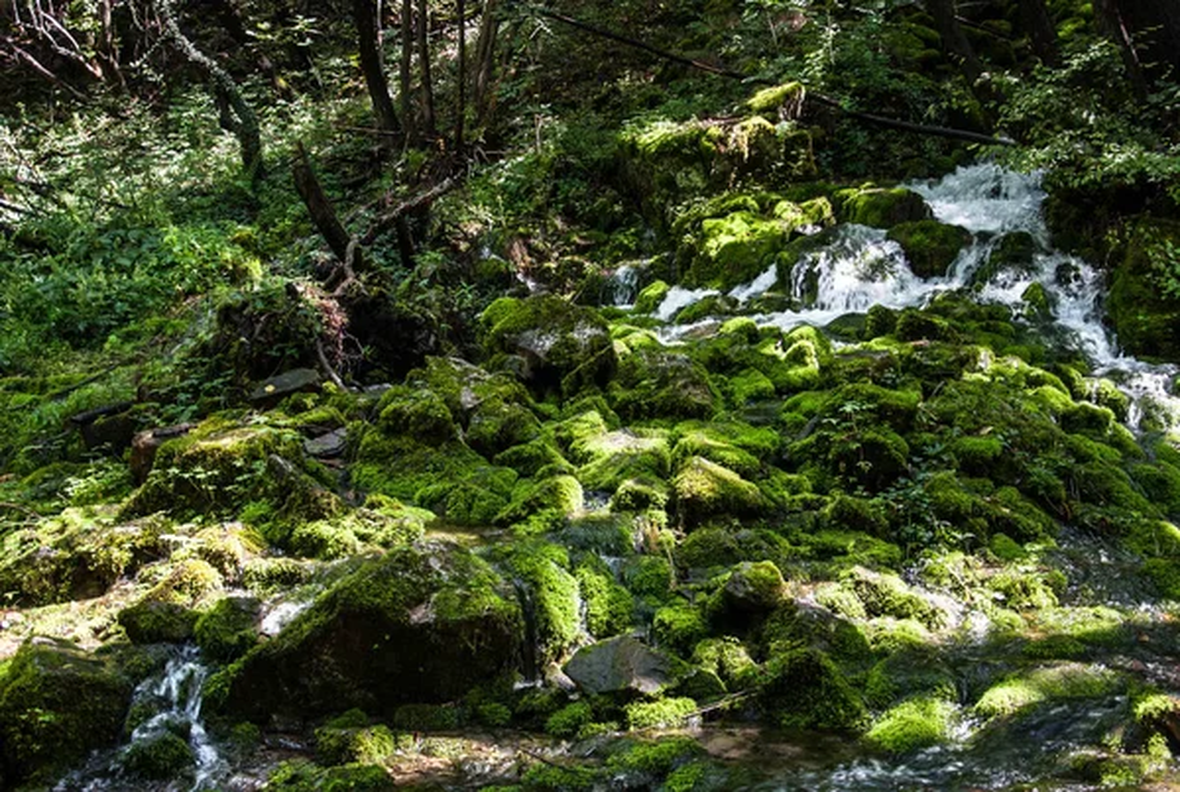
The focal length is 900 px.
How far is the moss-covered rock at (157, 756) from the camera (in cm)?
457.4
